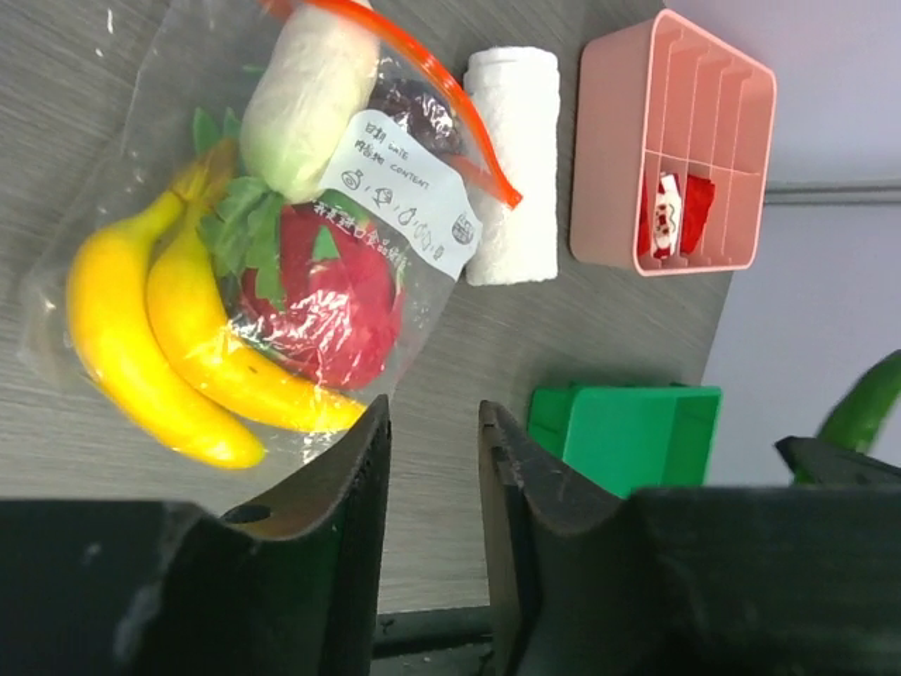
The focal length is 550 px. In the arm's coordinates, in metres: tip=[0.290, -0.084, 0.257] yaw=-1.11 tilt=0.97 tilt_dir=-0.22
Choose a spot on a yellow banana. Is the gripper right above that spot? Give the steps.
Yellow banana: pixel (199, 341)
Spot straight below the gripper: (203, 329)
Error right in the picture ≈ -0.003 m
Error up in the picture ≈ -0.006 m
Picture right, in the arm's axes = (cos(yaw), sin(yaw)) = (cos(-1.11), sin(-1.11)) = (0.445, -0.896)
Picture up, in the arm's axes = (-sin(yaw), cos(yaw)) = (0.896, 0.445)
Move = error right × picture right + error up × picture up = -0.003 × (0.445, -0.896) + (-0.006) × (0.896, 0.445) = (-0.007, 0.000) m
Target = tip + move = (0.290, -0.084) + (-0.007, 0.000) = (0.283, -0.084) m
Length of the move = √((-0.007)² + 0.000²) = 0.007 m
Lined up (within 0.02 m)? 0.007 < 0.02, so yes
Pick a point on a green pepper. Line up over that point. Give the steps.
Green pepper: pixel (852, 426)
Spot straight below the gripper: (203, 329)
Error right in the picture ≈ 0.302 m
Error up in the picture ≈ -0.066 m
Picture right, in the arm's axes = (cos(yaw), sin(yaw)) = (cos(-1.11), sin(-1.11)) = (0.445, -0.896)
Picture up, in the arm's axes = (-sin(yaw), cos(yaw)) = (0.896, 0.445)
Move = error right × picture right + error up × picture up = 0.302 × (0.445, -0.896) + (-0.066) × (0.896, 0.445) = (0.075, -0.300) m
Target = tip + move = (0.290, -0.084) + (0.075, -0.300) = (0.365, -0.384) m
Length of the move = √(0.075² + (-0.300)²) = 0.309 m
Lined up before the move (within 0.02 m)? 0.309 ≥ 0.02, so no
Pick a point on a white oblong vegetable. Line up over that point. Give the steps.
White oblong vegetable: pixel (317, 83)
Spot straight below the gripper: (203, 329)
Error right in the picture ≈ 0.055 m
Error up in the picture ≈ 0.120 m
Picture right, in the arm's axes = (cos(yaw), sin(yaw)) = (cos(-1.11), sin(-1.11)) = (0.445, -0.896)
Picture up, in the arm's axes = (-sin(yaw), cos(yaw)) = (0.896, 0.445)
Move = error right × picture right + error up × picture up = 0.055 × (0.445, -0.896) + 0.120 × (0.896, 0.445) = (0.132, 0.004) m
Target = tip + move = (0.290, -0.084) + (0.132, 0.004) = (0.422, -0.080) m
Length of the move = √(0.132² + 0.004²) = 0.132 m
Lined up before the move (within 0.02 m)? 0.132 ≥ 0.02, so no
